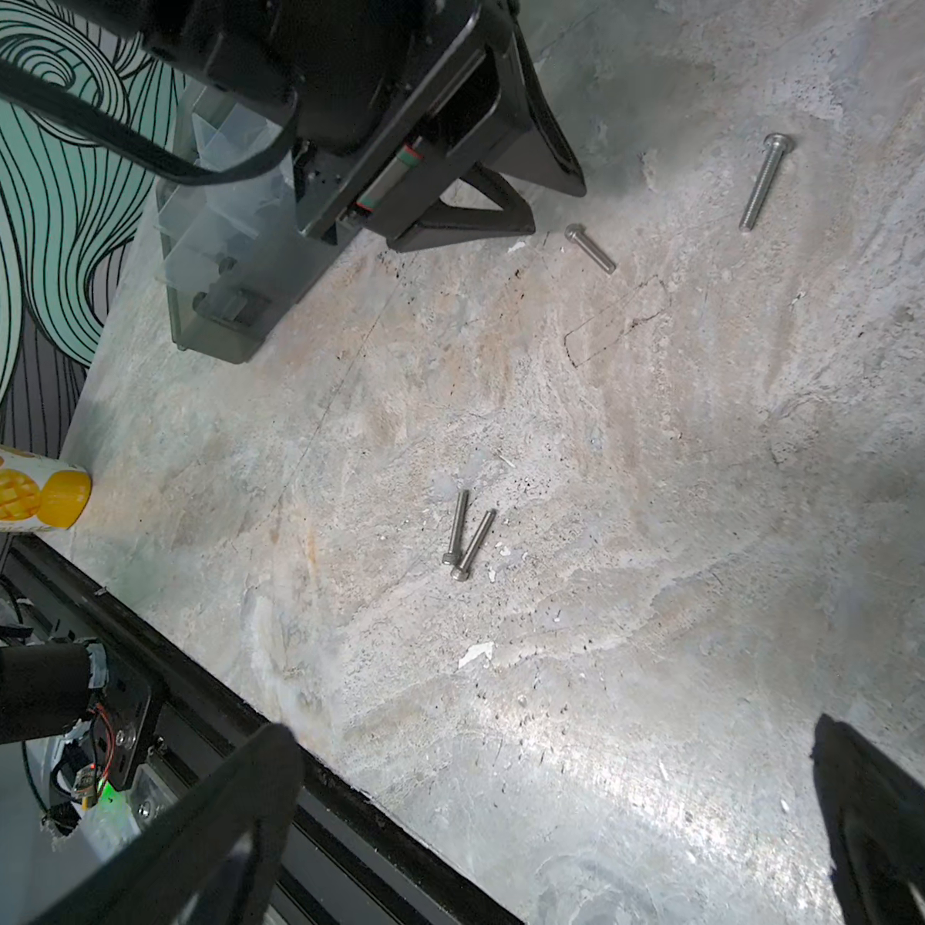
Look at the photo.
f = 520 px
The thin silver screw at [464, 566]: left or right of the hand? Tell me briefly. Left, I think.
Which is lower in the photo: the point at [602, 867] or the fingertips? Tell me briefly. In the photo, the point at [602, 867] appears lower than the fingertips.
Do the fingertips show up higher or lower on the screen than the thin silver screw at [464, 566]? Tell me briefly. The fingertips are lower in the shot.
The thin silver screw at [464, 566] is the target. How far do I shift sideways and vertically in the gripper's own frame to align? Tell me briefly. Move 0.039 metres to the left and 0.073 metres down.
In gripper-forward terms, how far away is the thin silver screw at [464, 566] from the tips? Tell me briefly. Around 0.146 metres to go.
